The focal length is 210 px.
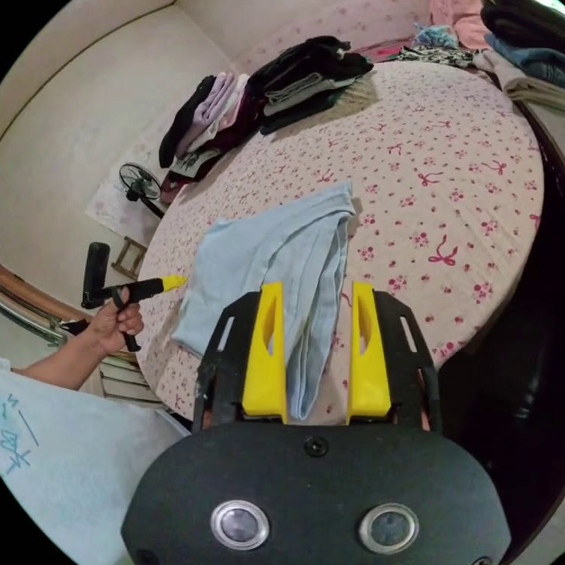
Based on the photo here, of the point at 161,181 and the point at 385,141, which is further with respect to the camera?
the point at 161,181

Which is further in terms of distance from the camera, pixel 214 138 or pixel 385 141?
pixel 214 138

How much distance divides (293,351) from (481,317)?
154 millimetres

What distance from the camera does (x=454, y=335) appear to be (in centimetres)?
11.2

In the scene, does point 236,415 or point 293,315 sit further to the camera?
point 293,315

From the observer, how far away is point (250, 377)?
0.070 meters

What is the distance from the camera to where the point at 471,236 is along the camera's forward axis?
12.7 centimetres

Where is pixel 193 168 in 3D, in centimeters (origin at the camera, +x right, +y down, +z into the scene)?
(-33.2, -40.4, 66.4)

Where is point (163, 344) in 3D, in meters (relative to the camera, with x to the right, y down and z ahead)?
(-0.232, 0.115, 0.362)

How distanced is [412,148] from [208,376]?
313mm

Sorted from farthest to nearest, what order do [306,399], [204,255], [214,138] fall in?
1. [214,138]
2. [204,255]
3. [306,399]

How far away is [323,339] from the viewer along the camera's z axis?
172 mm

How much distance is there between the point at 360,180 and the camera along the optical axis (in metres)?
0.231

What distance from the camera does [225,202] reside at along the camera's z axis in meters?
0.449

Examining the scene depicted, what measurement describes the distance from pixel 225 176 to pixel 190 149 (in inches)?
10.91

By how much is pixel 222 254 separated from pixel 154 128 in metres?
2.117

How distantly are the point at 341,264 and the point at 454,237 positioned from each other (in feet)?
0.358

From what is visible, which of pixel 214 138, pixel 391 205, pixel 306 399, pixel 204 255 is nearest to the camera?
pixel 306 399

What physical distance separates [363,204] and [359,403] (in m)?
0.211

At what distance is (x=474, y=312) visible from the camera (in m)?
0.108

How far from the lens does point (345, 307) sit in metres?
0.177

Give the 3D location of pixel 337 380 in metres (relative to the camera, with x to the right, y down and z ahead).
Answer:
(0.042, 0.079, 0.153)

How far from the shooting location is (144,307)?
20.36 inches
